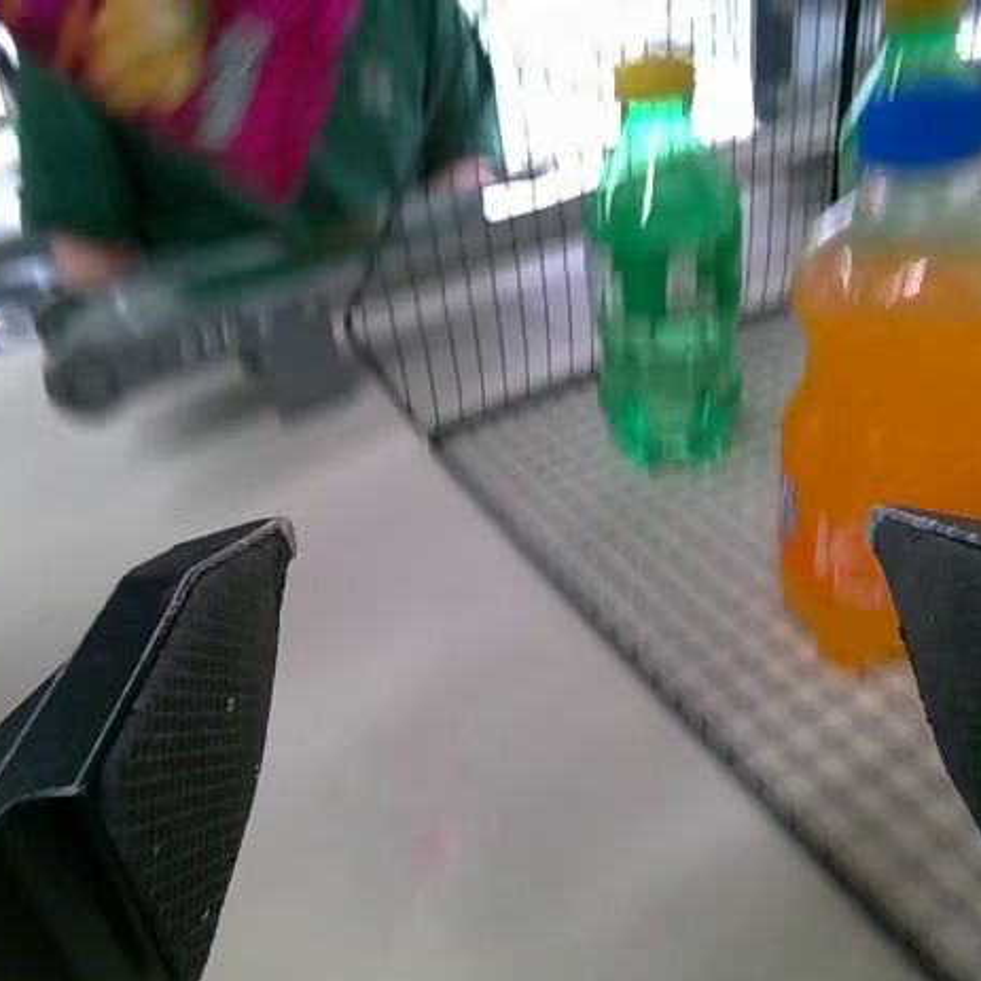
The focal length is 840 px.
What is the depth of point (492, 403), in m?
0.454
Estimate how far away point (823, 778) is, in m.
0.236
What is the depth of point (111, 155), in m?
0.843
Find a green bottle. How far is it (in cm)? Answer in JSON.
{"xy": [668, 268], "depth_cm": 33.8}
